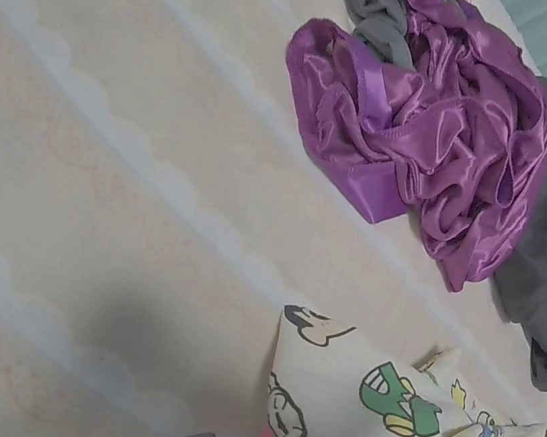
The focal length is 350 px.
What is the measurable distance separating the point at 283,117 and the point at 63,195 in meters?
0.12

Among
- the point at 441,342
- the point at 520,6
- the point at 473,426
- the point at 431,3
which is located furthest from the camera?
the point at 520,6

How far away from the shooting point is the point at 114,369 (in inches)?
4.88

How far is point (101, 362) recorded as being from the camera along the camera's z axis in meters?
0.12

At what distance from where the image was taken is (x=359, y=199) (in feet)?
0.70

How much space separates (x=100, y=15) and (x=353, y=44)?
5.67 inches

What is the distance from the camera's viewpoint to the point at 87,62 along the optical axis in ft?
0.51

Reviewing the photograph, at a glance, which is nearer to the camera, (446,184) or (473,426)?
(473,426)

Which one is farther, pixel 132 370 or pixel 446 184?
pixel 446 184

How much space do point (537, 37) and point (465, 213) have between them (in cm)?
138.2

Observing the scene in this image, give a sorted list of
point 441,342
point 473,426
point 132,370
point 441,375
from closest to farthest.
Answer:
point 132,370 → point 473,426 → point 441,375 → point 441,342

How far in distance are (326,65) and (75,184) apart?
0.15 metres

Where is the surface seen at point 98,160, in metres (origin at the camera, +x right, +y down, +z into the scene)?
(-0.073, -0.025, 0.146)

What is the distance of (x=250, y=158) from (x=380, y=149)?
3.30 inches

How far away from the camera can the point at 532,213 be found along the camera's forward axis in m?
0.26

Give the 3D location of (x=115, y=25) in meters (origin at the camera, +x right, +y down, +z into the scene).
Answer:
(-0.083, -0.096, 0.166)

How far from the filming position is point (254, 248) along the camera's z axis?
0.566ft

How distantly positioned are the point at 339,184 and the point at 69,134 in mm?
144

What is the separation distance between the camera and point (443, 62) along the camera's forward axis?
24.7cm

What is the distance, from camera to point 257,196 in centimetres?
18.2

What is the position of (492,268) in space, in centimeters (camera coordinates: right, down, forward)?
(17.6, 3.8, 24.3)

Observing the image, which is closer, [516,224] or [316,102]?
[316,102]

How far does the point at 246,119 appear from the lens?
0.19m
